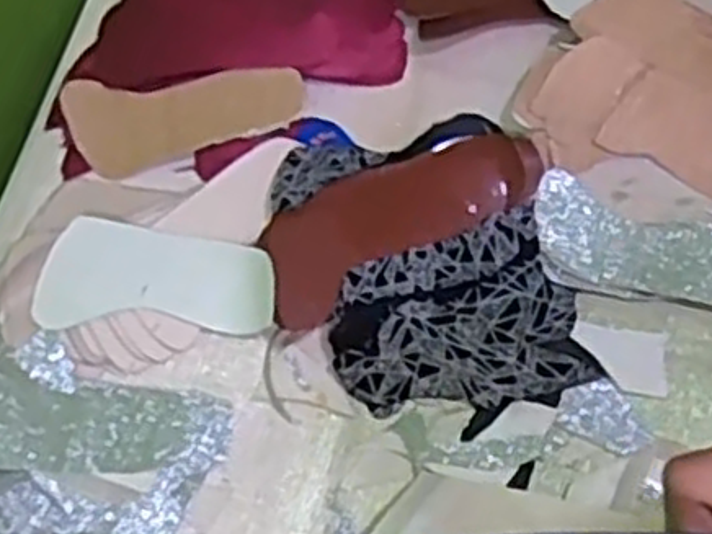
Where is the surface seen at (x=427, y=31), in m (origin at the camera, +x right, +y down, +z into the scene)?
(0.053, -0.175, 0.799)

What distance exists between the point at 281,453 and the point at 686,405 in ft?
0.854

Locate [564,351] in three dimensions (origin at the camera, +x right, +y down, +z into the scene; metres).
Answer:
(0.136, 0.056, 0.699)

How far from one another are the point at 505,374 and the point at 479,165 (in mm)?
141

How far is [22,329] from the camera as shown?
0.745 m

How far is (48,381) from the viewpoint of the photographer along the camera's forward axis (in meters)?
0.733

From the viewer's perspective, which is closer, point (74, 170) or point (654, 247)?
point (654, 247)

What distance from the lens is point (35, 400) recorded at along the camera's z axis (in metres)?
0.727

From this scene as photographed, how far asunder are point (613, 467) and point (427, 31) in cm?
34.5

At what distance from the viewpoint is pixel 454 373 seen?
69.8 centimetres

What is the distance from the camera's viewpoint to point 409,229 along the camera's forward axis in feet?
2.372

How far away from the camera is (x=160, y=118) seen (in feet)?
2.606

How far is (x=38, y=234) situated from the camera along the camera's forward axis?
0.772m

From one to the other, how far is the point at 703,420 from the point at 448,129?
0.850 feet

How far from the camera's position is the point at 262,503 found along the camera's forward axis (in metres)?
0.692

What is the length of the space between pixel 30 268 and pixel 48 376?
0.078 metres

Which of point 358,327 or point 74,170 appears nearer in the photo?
point 358,327

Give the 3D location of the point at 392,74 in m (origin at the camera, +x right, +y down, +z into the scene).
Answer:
(0.028, -0.144, 0.810)

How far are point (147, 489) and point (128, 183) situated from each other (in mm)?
216

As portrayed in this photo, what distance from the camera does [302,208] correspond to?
2.356ft

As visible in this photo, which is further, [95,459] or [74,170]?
[74,170]
